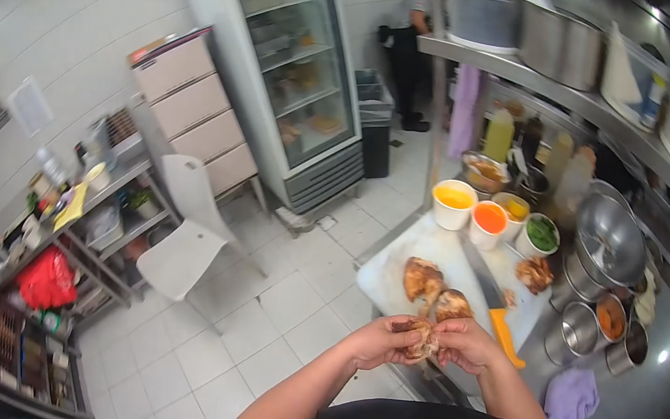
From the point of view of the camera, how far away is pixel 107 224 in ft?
4.138

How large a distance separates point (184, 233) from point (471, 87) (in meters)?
1.433

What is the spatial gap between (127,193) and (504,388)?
5.967 ft

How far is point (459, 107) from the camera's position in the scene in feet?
2.347

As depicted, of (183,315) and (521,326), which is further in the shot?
(183,315)

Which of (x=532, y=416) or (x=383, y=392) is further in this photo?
(x=383, y=392)

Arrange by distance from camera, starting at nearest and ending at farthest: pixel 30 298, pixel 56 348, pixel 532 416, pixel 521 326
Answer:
pixel 532 416, pixel 521 326, pixel 30 298, pixel 56 348

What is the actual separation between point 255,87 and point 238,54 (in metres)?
0.168

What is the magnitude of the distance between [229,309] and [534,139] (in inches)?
64.51

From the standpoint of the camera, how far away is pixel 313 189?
5.656ft

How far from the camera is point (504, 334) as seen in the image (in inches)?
18.14

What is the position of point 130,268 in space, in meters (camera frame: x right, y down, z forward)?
(-1.421, 0.394, 1.604)

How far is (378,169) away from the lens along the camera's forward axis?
1960 mm

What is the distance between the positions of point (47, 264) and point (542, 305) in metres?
2.108

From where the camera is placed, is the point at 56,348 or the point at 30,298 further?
the point at 56,348

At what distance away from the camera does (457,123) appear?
0.762 meters

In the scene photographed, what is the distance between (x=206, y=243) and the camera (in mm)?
1288

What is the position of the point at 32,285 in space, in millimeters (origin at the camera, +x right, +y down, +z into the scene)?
(-1714, 396, 892)

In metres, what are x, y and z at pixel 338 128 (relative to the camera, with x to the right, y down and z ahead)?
(0.029, -0.506, 1.747)

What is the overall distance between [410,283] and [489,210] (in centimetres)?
25.4

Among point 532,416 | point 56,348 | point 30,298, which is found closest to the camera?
point 532,416

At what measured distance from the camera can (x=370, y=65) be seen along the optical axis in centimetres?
230.0

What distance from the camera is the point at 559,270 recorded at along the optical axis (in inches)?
20.52
